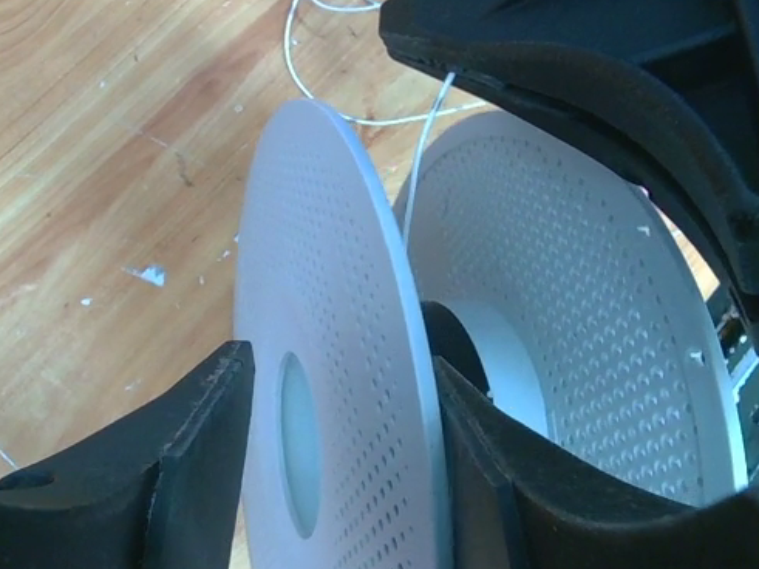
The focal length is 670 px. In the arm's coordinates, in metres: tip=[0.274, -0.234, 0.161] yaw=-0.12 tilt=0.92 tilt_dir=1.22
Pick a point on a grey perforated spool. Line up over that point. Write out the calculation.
Grey perforated spool: at (540, 246)
Where the gripper would land: (235, 325)
Error right in the image ≈ 0.058 m
Error up in the image ≈ 0.029 m
Image right, in the arm's axes = (cos(yaw), sin(yaw)) = (cos(-0.12), sin(-0.12)) = (0.993, -0.120)
Image up, in the arm's axes = (-sin(yaw), cos(yaw)) = (0.120, 0.993)
Move = error right · image right + error up · image up = 0.058 · (0.993, -0.120) + 0.029 · (0.120, 0.993) = (0.061, 0.022) m
New position = tip + move = (0.274, -0.234) + (0.061, 0.022) = (0.335, -0.212) m
Length of the move = √(0.061² + 0.022²) = 0.065 m
Already lined up (within 0.02 m)? 0.065 ≥ 0.02, so no
